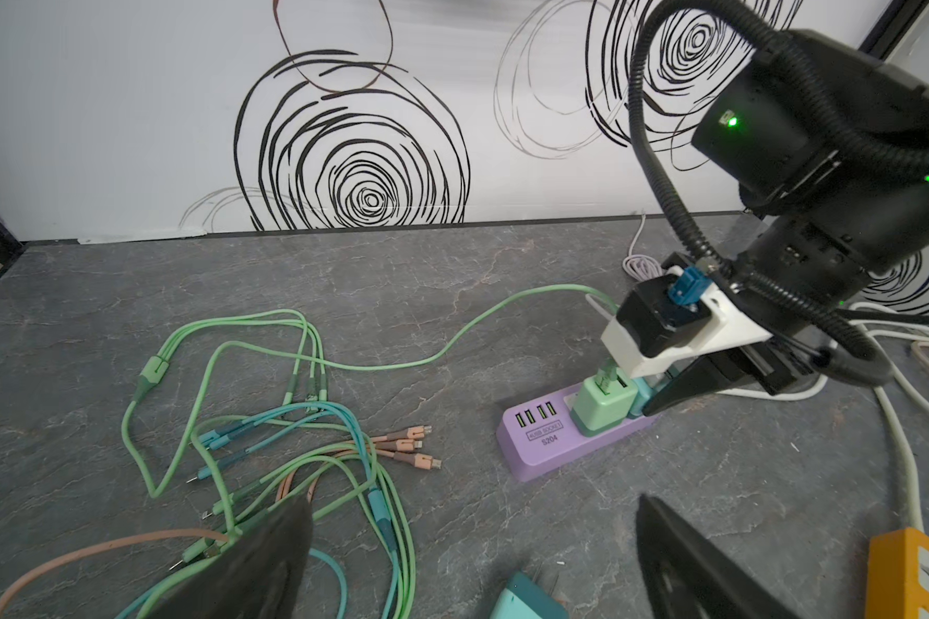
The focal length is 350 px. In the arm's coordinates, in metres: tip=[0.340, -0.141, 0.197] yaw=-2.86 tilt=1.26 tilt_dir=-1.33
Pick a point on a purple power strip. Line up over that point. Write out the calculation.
Purple power strip: pixel (540, 441)
Spot straight below the gripper: (430, 617)
Error right in the image ~ 0.080 m
Error up in the image ~ 0.102 m
Image right, in the arm's axes = (cos(yaw), sin(yaw)) = (cos(-2.86), sin(-2.86)) = (-0.961, -0.278)
Image up, in the arm's axes = (-sin(yaw), cos(yaw)) = (0.278, -0.961)
Move = error right * image right + error up * image up = 0.080 * (-0.961, -0.278) + 0.102 * (0.278, -0.961) = (-0.049, -0.120) m
New position = tip + move = (0.340, -0.141) + (-0.049, -0.120) = (0.291, -0.261) m
Distance to move = sqrt((-0.049)**2 + (-0.120)**2) = 0.130 m
Lined up before the move (within 0.02 m)? 0.130 >= 0.02, so no
